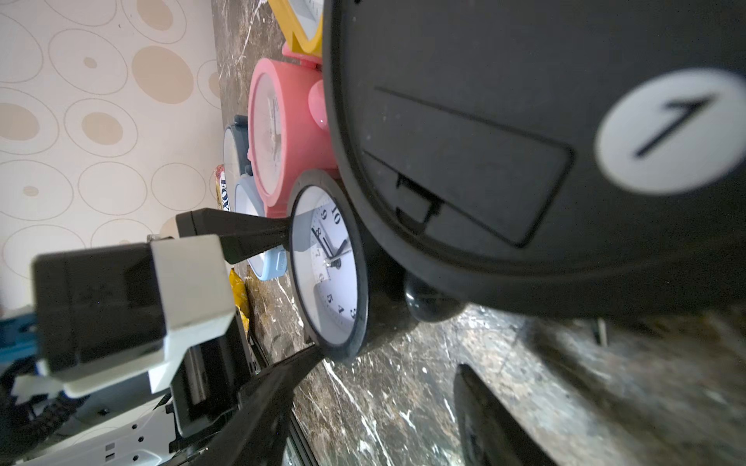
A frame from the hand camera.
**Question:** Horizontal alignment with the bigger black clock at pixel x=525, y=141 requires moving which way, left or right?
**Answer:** right

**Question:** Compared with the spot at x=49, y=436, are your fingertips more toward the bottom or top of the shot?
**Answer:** top

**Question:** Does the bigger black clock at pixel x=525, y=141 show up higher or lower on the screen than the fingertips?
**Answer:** higher

